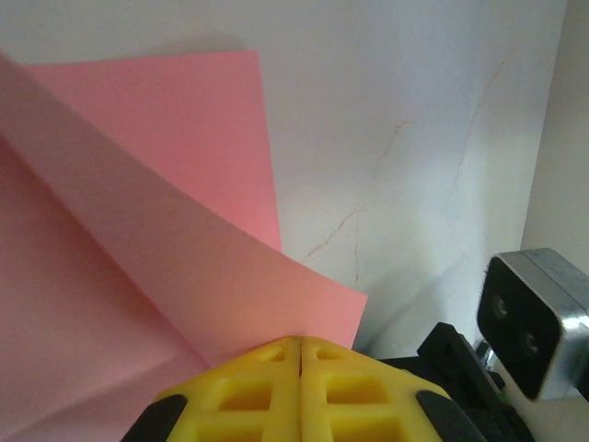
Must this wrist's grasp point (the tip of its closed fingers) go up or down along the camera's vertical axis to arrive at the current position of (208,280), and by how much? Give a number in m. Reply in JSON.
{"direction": "up", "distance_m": 0.021}

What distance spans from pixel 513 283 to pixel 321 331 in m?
0.08

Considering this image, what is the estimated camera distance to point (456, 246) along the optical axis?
0.963 ft

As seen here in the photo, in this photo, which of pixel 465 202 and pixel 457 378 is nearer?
pixel 457 378

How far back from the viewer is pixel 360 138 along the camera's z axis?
0.514 feet

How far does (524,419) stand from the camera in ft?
0.51

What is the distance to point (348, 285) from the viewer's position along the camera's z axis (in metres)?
0.17

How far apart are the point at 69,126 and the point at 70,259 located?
1.13 inches

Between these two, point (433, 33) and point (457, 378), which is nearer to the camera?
point (457, 378)

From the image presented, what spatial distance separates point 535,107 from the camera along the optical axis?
1.371 feet

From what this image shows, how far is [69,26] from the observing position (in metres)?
0.07

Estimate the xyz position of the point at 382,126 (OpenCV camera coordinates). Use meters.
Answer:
(0.041, -0.044, 0.169)

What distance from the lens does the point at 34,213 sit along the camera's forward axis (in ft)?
0.24

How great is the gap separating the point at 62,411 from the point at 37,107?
0.07m

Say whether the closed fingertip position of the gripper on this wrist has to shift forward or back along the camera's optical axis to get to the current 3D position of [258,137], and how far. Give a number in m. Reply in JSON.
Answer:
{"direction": "forward", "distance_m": 0.020}

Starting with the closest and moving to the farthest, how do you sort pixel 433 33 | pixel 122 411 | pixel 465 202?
pixel 122 411
pixel 433 33
pixel 465 202

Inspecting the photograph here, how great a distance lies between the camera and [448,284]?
0.30 meters

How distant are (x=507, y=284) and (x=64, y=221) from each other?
0.14 m

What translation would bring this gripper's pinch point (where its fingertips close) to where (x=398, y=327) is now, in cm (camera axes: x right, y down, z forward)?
(6.5, 3.4, 14.0)

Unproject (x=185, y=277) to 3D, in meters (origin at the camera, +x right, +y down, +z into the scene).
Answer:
(-0.025, 0.013, 0.081)

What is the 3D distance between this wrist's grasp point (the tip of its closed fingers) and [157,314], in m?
0.04

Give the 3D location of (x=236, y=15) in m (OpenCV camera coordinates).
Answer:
(-0.016, -0.057, 0.099)

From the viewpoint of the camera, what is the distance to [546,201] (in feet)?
1.83

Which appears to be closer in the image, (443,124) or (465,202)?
(443,124)

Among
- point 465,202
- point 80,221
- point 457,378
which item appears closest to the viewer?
point 80,221

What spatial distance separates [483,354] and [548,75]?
0.35 m
